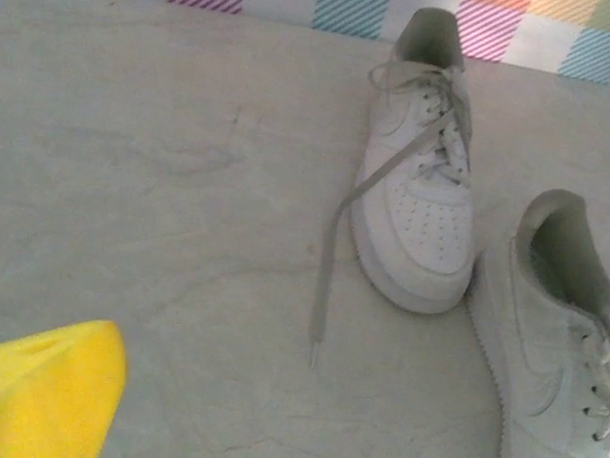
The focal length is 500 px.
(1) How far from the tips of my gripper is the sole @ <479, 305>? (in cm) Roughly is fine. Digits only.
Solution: 31
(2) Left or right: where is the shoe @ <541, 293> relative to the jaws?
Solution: right
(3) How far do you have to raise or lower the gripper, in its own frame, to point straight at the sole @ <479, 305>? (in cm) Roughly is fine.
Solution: down 19
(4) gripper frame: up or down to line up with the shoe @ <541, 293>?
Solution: down
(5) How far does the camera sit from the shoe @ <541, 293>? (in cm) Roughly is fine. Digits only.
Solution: 32
